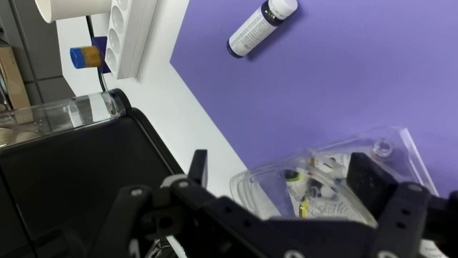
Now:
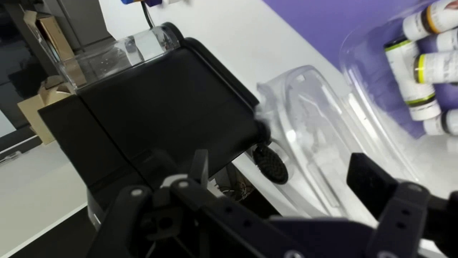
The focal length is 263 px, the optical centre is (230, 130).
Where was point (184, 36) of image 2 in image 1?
[131, 105]
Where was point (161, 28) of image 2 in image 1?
[110, 94]
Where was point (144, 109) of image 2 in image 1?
[68, 179]
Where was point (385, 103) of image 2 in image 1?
hidden
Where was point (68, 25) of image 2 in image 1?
[25, 57]
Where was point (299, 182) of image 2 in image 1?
out of view
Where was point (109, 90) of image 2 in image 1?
[34, 154]
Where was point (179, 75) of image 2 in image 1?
[116, 145]
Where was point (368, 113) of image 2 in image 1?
hidden
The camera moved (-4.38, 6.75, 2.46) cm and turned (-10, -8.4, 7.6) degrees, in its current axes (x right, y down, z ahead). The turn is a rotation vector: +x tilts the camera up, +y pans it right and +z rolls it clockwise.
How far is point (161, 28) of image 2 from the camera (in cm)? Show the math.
Match in image 1: (110, 94)
Lens distortion: small
Without the rotation = (110, 94) rotated by (10, 8.4, -7.6) degrees = (144, 63)
Disparity in y = 63 − 28 = 35 px
Pixels from centre = 63 − 130 = -67 px
Depth = (focal length × move down − pixels from centre × move ahead) ÷ disparity = (263 × 6.75 − (-67) × 2.46) ÷ 35 = (1775.25 − (-164.82)) ÷ 35 = 1940.07 ÷ 35 = 55.4 cm
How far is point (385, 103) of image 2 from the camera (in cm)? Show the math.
Match in image 1: hidden, so can't triangulate
Depth ≈ 29.4 cm
